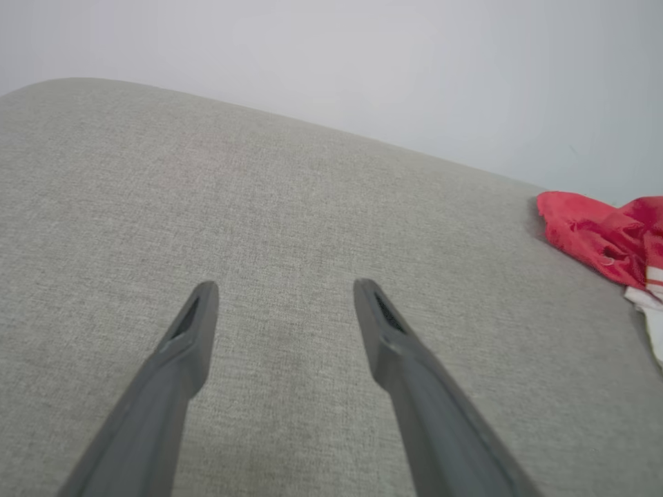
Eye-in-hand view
Q1. Does the point at (327, 411) appear closer to the camera than the point at (658, 379) in this picture? (yes/no)
A1. Yes.

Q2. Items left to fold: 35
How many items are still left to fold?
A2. There are 35 items left to fold.

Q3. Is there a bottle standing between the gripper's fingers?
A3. No, there isn't.

Q4. Depth-wise, the point at (332, 50) or the point at (523, 119): which comes first?
A4. The point at (332, 50).

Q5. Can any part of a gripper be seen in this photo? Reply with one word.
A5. Yes

Q6. How far off is the point near (643, 235) from whoever took this picture?
A6. About 0.291 m.

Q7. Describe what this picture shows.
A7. Two dark gripper fingers reach over a mostly bare grey fabric-like surface, with a crumpled red and white cloth at the right edge and a pale wall behind.

